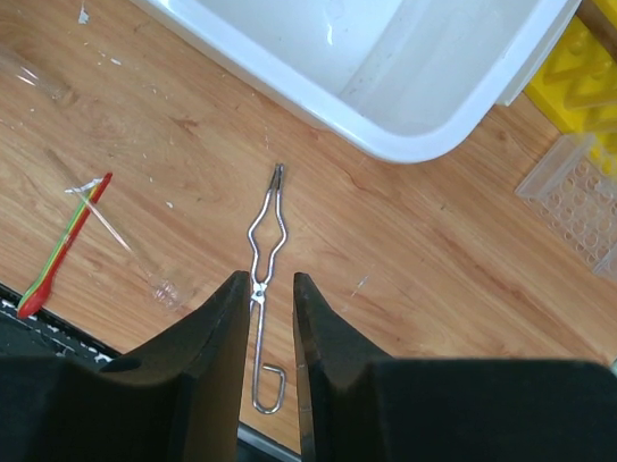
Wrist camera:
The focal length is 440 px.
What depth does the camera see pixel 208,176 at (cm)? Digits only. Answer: 38.4
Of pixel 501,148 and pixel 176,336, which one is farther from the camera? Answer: pixel 501,148
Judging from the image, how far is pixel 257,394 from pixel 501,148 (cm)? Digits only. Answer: 33.3
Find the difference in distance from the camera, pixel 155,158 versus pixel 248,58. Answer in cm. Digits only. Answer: 16.8
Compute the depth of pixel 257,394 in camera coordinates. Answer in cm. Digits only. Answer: 42.4
